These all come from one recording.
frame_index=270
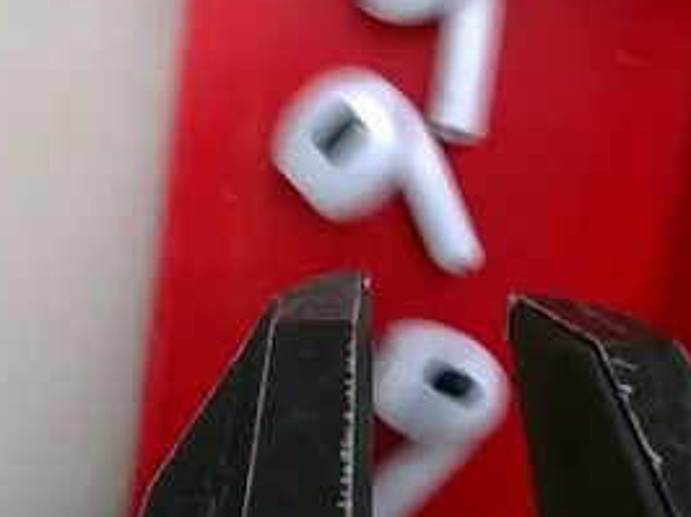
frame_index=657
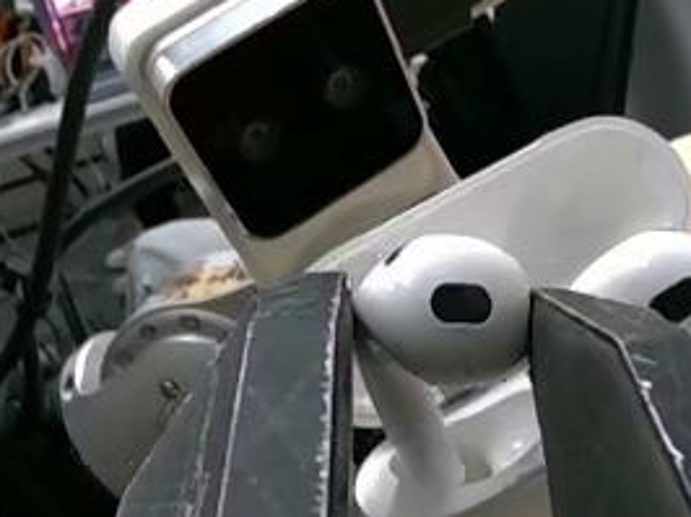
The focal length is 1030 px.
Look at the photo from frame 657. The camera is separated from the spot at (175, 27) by 0.175m.
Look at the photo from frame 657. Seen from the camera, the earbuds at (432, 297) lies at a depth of 0.100m.
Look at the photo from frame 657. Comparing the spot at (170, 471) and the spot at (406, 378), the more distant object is the spot at (406, 378).
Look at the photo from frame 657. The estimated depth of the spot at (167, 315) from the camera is 0.271m.
